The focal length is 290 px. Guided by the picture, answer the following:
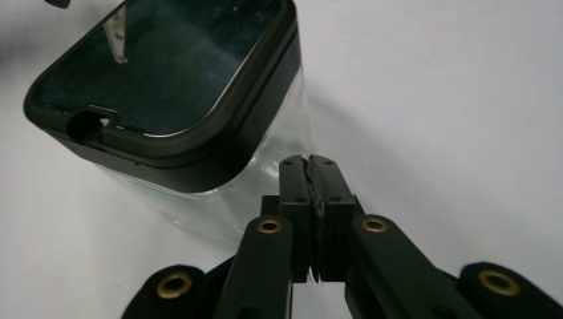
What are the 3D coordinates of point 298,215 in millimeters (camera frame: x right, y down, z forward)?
(5, 15, 77)

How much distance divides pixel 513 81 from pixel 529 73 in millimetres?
12

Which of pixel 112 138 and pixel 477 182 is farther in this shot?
pixel 477 182

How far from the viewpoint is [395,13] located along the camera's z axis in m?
0.23

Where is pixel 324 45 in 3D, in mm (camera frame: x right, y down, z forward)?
(33, -85, 217)

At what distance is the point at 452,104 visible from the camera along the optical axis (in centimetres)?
17.1

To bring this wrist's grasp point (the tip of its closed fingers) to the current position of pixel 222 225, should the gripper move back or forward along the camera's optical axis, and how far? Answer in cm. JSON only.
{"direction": "forward", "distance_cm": 3.6}

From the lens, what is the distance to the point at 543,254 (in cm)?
12.1

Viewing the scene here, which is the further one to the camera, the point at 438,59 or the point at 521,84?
the point at 438,59

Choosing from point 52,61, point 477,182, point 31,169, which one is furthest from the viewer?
point 52,61

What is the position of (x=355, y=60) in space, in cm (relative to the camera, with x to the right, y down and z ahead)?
(5.2, -7.0, 20.3)

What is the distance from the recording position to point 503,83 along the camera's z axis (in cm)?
17.4

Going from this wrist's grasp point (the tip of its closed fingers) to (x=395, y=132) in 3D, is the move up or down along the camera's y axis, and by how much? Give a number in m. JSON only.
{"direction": "up", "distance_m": 0.022}

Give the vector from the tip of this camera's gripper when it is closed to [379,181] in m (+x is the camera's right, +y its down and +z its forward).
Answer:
(0.042, 0.005, 0.037)

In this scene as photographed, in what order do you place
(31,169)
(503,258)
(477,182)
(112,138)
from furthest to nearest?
(31,169), (477,182), (503,258), (112,138)

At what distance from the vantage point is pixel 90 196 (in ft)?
0.56

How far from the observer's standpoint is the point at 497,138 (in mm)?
154

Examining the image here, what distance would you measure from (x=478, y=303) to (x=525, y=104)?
16.3 cm

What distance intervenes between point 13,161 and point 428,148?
26.7 cm

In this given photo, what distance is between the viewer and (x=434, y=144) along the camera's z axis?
15.7 cm

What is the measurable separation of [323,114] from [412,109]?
5.3 centimetres

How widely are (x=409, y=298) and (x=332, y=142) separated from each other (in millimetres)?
125

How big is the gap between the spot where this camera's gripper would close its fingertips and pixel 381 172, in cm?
6.0

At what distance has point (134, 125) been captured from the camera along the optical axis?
0.08 metres

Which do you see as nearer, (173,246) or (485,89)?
(173,246)

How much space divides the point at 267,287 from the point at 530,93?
0.649 feet

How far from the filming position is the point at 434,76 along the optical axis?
0.18 meters
